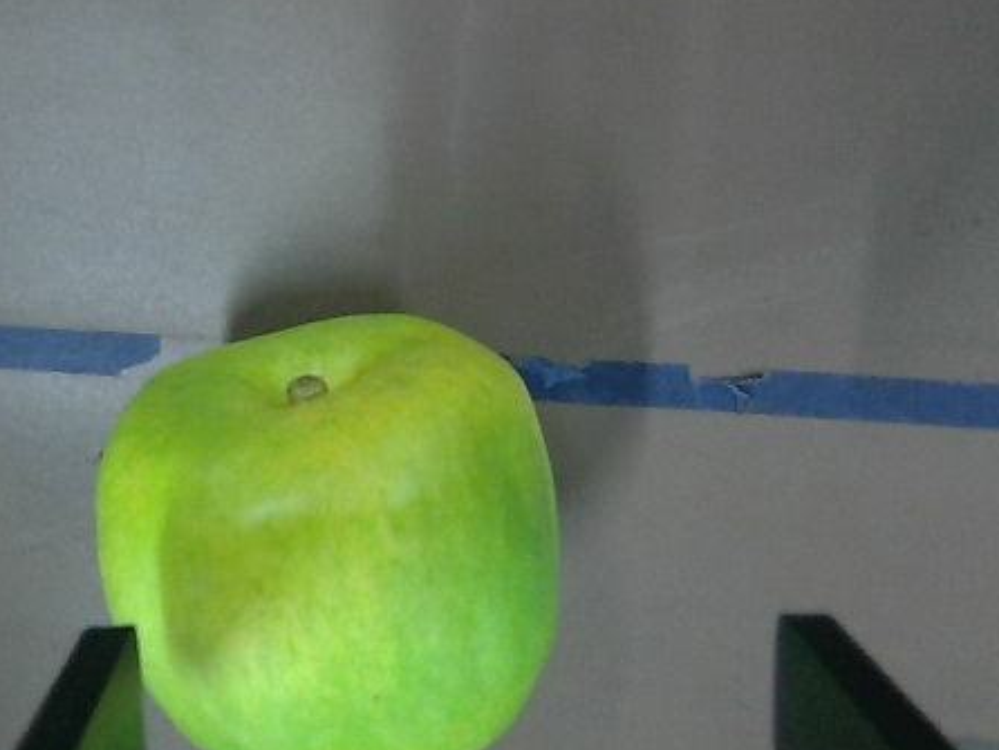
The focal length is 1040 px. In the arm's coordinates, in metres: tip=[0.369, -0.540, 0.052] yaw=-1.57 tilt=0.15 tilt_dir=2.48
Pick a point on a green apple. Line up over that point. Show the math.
Green apple: at (328, 520)
Where the gripper would land: (450, 643)
Gap right in the picture ≈ -0.018 m
Gap up in the picture ≈ 0.022 m
Picture right, in the arm's axes = (cos(yaw), sin(yaw)) = (cos(-1.57), sin(-1.57)) = (0.001, -1.000)
Picture up, in the arm's axes = (-sin(yaw), cos(yaw)) = (1.000, 0.001)
Move = gap right · picture right + gap up · picture up = -0.018 · (0.001, -1.000) + 0.022 · (1.000, 0.001) = (0.022, 0.018) m
Target = tip + move = (0.369, -0.540) + (0.022, 0.018) = (0.391, -0.522) m
Distance to move = √(0.022² + 0.018²) = 0.028 m
Lined up before moving (within 0.02 m)? 0.028 ≥ 0.02, so no
